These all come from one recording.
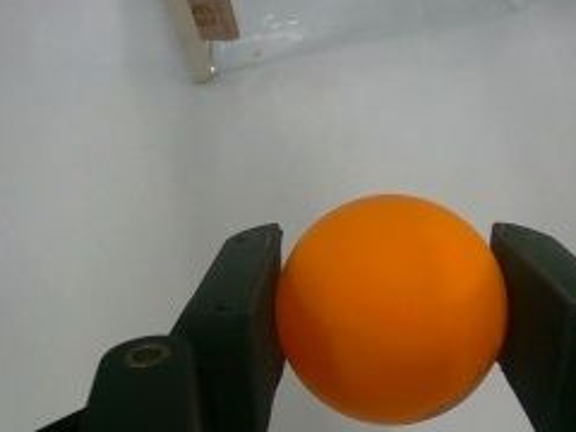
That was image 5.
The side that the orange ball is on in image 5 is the right.
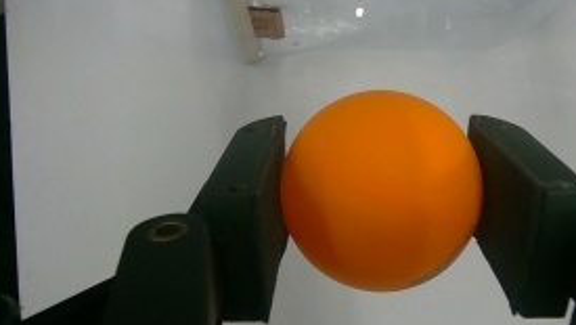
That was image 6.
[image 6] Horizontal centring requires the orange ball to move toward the left.
